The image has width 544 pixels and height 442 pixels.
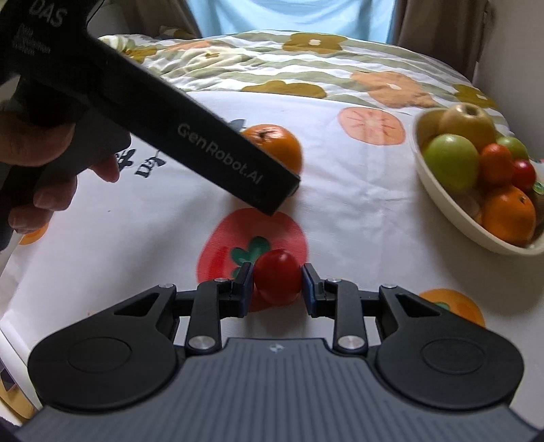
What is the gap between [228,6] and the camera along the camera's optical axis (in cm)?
117.8

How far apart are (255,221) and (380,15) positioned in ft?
5.140

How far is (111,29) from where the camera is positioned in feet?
3.273

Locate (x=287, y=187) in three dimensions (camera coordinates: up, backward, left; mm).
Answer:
(10, -110, -5)

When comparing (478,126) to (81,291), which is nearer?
(81,291)

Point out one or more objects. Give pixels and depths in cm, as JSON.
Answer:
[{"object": "small red tomato", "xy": [278, 280], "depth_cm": 12.8}, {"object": "orange", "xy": [275, 144], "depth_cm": 18.3}]

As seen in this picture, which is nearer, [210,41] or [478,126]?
[478,126]

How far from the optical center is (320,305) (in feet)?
0.319

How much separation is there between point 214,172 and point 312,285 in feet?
0.208

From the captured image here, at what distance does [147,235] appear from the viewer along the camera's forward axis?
0.640 feet

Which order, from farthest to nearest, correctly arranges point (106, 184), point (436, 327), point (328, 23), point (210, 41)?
point (328, 23) > point (210, 41) > point (106, 184) > point (436, 327)

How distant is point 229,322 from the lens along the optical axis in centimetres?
15.2

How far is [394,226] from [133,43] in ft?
4.966

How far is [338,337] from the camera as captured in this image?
0.060 metres

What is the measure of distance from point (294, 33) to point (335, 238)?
120.5 cm

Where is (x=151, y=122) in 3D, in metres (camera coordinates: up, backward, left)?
(0.031, -0.078, 0.044)

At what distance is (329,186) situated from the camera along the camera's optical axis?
21.7cm

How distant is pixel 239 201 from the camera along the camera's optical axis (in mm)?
212
